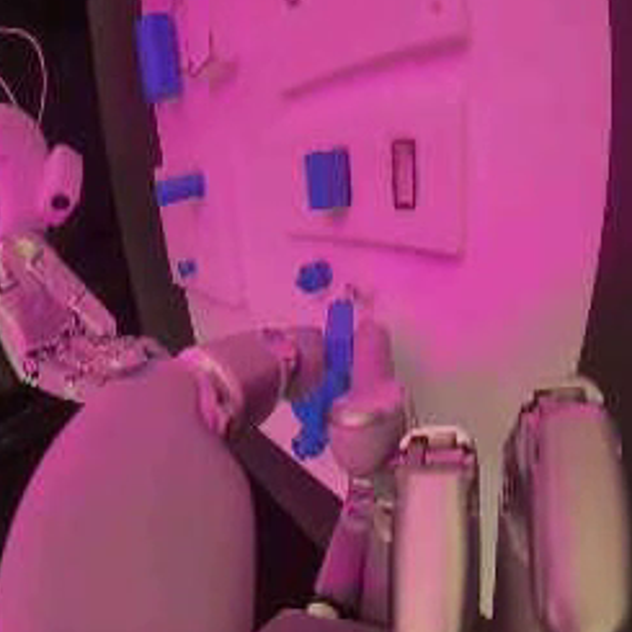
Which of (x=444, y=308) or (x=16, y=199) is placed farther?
(x=16, y=199)

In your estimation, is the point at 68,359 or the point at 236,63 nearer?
the point at 236,63

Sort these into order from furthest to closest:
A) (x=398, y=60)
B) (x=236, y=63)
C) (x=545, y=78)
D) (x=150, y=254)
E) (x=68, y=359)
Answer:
(x=150, y=254) → (x=68, y=359) → (x=236, y=63) → (x=398, y=60) → (x=545, y=78)

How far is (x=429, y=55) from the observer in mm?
128

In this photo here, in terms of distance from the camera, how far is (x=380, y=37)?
136mm

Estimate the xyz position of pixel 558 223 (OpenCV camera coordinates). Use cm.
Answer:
(8.7, -3.1, 11.0)

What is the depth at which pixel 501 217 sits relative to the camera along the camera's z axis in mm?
126

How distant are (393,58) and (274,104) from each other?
0.088m

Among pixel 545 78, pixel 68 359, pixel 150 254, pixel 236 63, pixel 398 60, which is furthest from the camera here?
pixel 150 254

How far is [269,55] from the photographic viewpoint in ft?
0.640

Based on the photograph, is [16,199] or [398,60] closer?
[398,60]

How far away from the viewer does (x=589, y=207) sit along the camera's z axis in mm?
101

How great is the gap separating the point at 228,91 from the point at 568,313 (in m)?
0.234

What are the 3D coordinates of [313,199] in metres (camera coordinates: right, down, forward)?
(-0.001, -0.045, 0.167)

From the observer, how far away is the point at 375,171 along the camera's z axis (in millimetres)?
158

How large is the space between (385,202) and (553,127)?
7.6cm

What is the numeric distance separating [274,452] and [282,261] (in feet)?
0.558

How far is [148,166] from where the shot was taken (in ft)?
1.350

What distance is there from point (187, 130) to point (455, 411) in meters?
0.282

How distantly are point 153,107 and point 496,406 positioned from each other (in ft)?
1.331

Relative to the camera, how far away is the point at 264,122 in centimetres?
21.4

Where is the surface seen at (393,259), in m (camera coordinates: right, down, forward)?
(0.037, -0.023, 0.171)

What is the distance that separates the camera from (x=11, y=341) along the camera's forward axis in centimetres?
23.1
